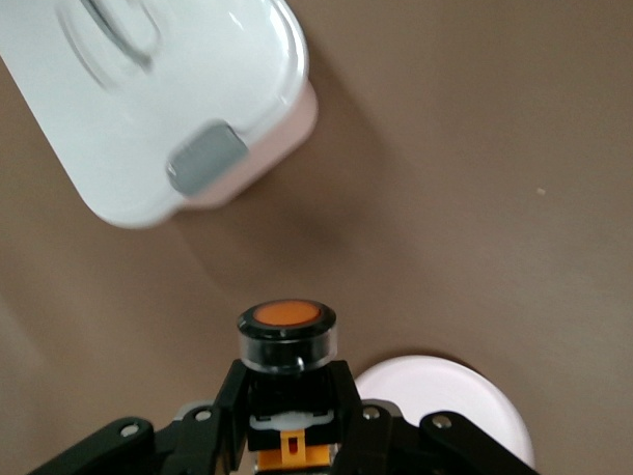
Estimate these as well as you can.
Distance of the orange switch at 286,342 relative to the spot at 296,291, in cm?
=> Around 33.4 cm, point to point.
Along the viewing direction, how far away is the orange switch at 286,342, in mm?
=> Its depth is about 121 mm.
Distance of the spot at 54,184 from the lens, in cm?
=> It's about 54.2 cm away.
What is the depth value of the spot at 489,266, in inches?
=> 15.8 in or so.
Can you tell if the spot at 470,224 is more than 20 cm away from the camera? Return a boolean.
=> True
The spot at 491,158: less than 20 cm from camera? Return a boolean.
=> False
